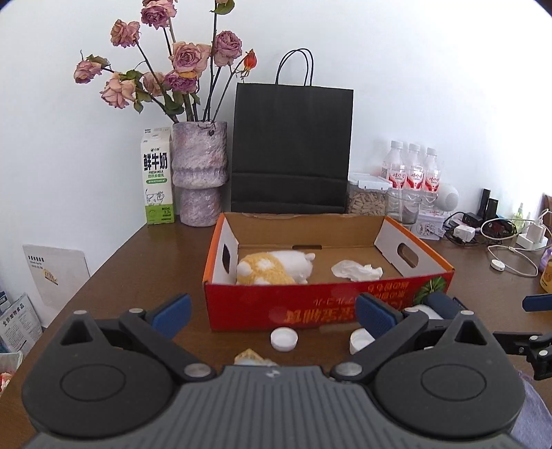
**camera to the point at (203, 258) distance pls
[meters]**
Looks like 0.448 m.

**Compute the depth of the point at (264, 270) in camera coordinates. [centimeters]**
Looks like 31.8 cm.

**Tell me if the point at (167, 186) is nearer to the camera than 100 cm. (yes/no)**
Yes.

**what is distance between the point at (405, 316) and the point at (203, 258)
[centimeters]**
Just about 40.0 cm.

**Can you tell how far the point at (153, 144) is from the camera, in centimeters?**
It's about 52.4 cm away.

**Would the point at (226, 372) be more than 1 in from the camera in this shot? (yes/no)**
Yes.

